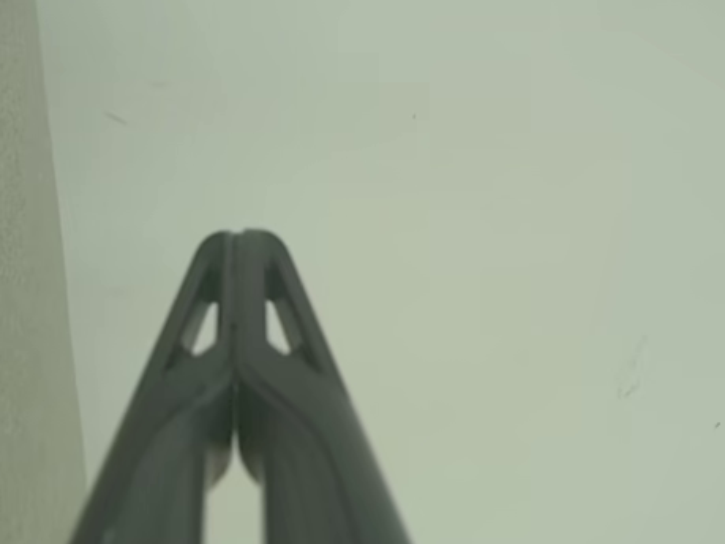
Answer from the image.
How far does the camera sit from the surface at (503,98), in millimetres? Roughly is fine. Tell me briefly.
It's roughly 592 millimetres from the lens.
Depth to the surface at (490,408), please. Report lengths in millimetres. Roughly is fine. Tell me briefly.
759 millimetres, roughly.
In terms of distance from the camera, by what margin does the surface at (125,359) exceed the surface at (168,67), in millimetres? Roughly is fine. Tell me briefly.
By about 130 millimetres.
